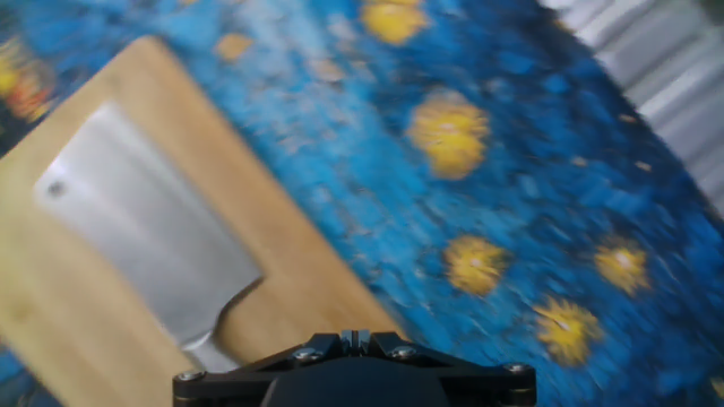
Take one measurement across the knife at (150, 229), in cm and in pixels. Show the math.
Actual size: about 16.8 cm
Opposite edges: (67, 144), (225, 306)
Apparent size = sqrt((225 - 67)^2 + (306 - 144)^2) = 226 px
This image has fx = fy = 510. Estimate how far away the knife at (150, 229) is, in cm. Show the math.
Depth = focal length * actual size / apparent size = 510 * 16.8 / 226 = 37.9 cm
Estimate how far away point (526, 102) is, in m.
0.40
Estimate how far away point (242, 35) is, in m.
0.39
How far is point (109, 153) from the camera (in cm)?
38.2
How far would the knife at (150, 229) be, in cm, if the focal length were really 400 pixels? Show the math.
Depth = focal length * actual size / apparent size = 400 * 16.8 / 226 = 29.7 cm
